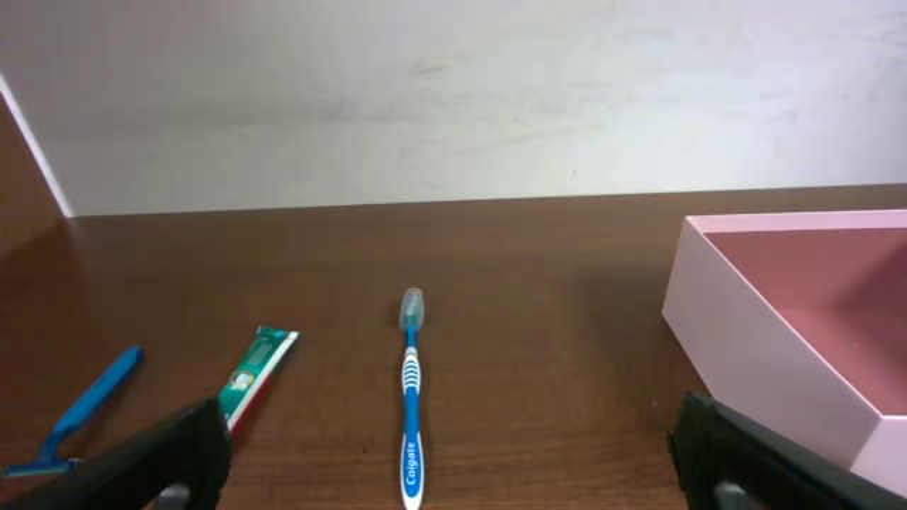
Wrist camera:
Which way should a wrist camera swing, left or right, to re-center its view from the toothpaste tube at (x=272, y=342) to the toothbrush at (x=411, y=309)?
right

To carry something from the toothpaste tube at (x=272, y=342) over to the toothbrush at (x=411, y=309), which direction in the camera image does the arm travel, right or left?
right

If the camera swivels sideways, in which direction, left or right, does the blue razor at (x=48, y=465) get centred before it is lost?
left

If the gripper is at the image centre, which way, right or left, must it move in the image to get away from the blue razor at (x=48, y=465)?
right

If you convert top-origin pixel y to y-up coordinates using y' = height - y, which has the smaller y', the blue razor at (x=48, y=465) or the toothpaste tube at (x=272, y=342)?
the blue razor

